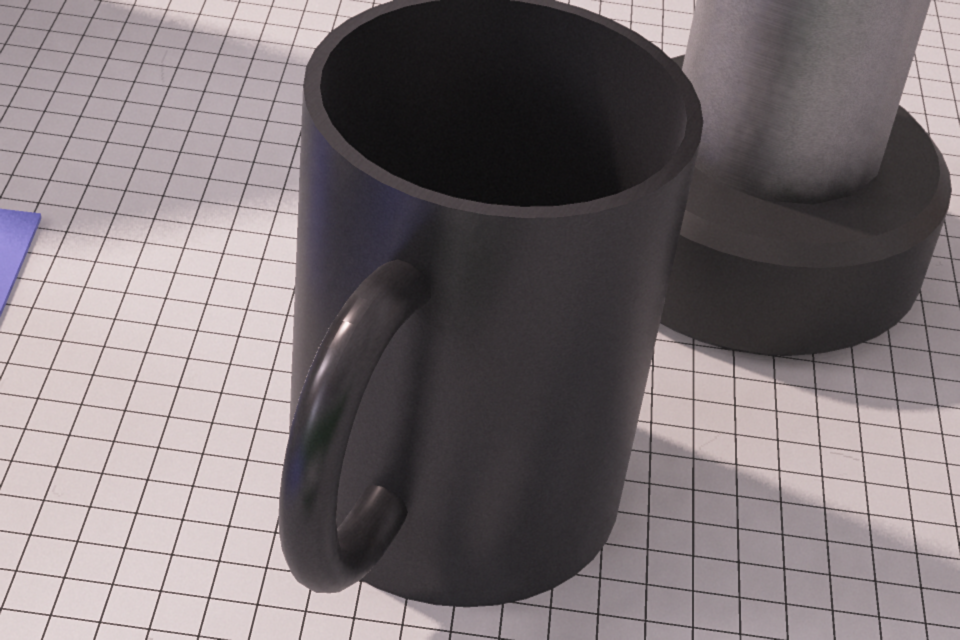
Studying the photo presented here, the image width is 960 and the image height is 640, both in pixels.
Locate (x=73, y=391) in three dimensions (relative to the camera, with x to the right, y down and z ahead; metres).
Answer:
(-0.091, 0.016, 0.389)

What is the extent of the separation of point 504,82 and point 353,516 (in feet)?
0.304

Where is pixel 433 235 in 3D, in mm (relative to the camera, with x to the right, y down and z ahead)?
(-8, -14, 293)

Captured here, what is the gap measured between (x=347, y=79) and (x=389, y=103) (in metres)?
0.017

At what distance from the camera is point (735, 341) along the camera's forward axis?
1.361 ft

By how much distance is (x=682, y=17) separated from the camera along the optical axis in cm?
53.8

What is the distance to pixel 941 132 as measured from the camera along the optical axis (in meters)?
0.504

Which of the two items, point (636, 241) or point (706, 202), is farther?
point (706, 202)

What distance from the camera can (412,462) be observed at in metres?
0.328

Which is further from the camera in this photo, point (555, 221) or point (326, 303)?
point (326, 303)

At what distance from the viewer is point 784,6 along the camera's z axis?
0.379 m

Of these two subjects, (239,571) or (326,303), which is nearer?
(326,303)

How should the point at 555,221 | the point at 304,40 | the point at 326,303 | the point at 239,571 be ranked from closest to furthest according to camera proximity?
the point at 555,221
the point at 326,303
the point at 239,571
the point at 304,40

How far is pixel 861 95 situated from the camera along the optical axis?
0.393 meters

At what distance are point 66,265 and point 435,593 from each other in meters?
0.133

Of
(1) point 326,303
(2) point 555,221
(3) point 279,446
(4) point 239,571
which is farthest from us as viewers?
(3) point 279,446

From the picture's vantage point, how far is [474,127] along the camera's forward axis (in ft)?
1.182

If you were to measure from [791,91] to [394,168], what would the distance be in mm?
94

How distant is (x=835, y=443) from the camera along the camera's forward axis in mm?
401

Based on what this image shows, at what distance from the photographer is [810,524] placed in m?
0.381

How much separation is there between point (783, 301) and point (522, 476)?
0.339ft

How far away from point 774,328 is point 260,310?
122 mm

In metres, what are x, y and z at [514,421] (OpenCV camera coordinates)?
(0.006, 0.019, 0.320)
